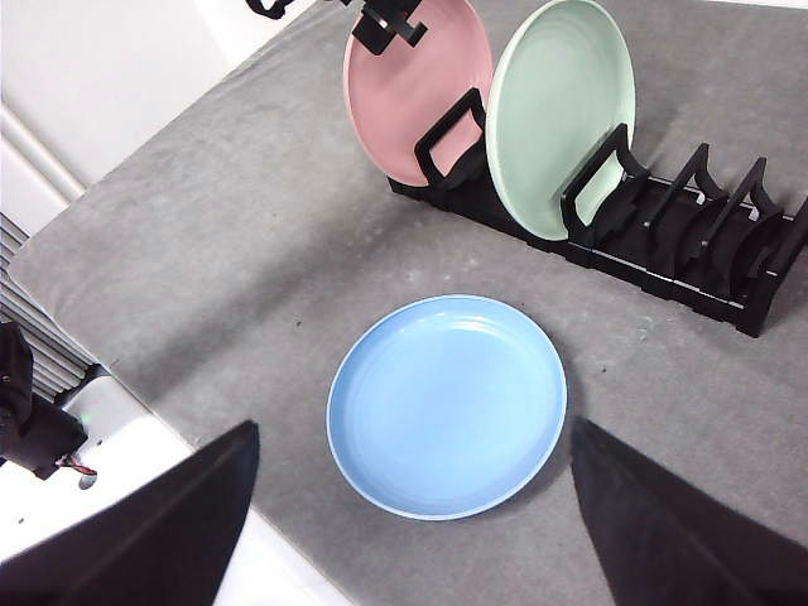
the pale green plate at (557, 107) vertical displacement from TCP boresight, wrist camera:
Up: 49 millimetres
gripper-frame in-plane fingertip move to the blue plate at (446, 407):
Right: 27 millimetres, down: 182 millimetres
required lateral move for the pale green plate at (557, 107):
Right
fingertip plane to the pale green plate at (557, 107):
420 millimetres
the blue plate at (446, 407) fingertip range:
358 millimetres
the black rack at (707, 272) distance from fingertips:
410 millimetres
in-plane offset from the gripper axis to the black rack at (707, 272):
Right: 234 millimetres, down: 71 millimetres
